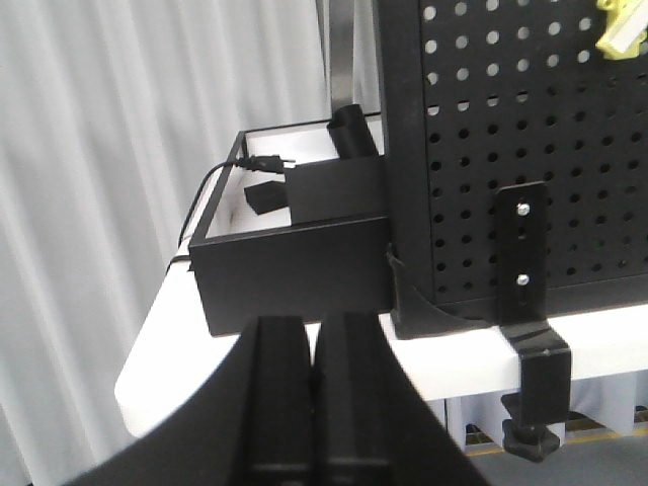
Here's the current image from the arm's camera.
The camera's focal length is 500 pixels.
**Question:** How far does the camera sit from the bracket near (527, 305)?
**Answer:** ~31.4 cm

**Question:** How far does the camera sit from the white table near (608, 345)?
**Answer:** ~30.3 cm

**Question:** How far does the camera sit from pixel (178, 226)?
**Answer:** ~103.3 cm

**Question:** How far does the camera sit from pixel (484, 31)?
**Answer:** ~25.9 cm

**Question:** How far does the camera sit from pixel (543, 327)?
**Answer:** ~31.3 cm

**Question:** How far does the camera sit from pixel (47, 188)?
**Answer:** ~102.5 cm

